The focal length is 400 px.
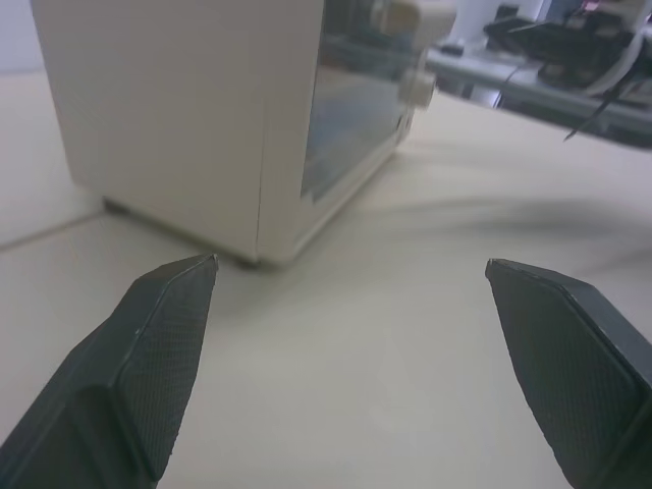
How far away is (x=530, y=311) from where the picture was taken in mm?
82

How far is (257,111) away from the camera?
187mm

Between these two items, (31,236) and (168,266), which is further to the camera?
(31,236)

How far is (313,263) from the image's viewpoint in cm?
25.7

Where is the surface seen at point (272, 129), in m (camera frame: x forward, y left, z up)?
(0.189, 0.025, 0.055)

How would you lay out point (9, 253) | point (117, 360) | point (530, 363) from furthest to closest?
point (9, 253), point (530, 363), point (117, 360)

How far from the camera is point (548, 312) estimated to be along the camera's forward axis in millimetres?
76

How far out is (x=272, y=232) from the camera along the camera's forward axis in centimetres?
21.9

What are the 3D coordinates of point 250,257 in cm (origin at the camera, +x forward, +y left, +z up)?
(23.3, 4.4, -0.6)

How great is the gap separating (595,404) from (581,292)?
0.065 ft

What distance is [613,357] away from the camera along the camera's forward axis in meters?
0.061

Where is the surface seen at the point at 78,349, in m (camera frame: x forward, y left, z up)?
(0.060, 0.038, -0.016)

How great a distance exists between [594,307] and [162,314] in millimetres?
75

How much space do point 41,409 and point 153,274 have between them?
0.030 metres

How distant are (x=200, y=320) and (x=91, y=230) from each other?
0.204 metres

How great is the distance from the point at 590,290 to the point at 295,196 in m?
0.151

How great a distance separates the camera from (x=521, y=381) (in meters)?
0.084

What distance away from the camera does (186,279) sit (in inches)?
3.20

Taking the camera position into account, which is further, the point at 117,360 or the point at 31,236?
the point at 31,236

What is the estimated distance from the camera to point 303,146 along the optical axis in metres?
0.190

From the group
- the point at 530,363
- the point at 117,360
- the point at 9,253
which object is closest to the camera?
the point at 117,360

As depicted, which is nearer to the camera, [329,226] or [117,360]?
[117,360]

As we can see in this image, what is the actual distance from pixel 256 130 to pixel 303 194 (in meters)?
0.040
